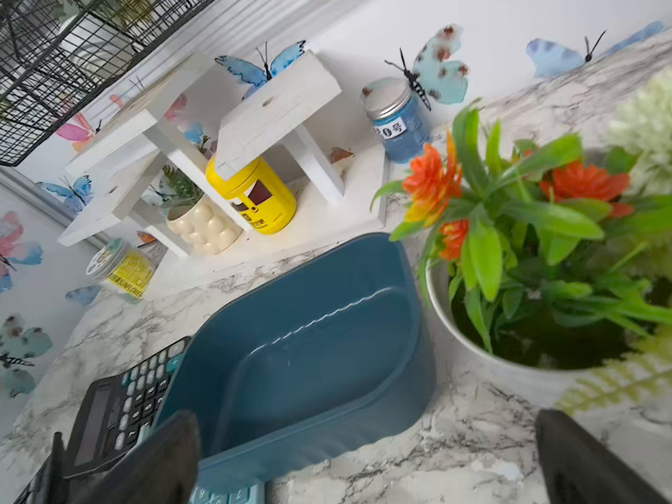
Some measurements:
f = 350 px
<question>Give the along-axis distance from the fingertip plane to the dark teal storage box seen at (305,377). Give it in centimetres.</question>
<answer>19.5 cm.</answer>
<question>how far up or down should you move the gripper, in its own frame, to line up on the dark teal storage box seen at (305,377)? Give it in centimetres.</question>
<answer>Down: 19.1 cm.</answer>
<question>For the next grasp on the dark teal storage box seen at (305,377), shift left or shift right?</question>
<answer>Left.</answer>
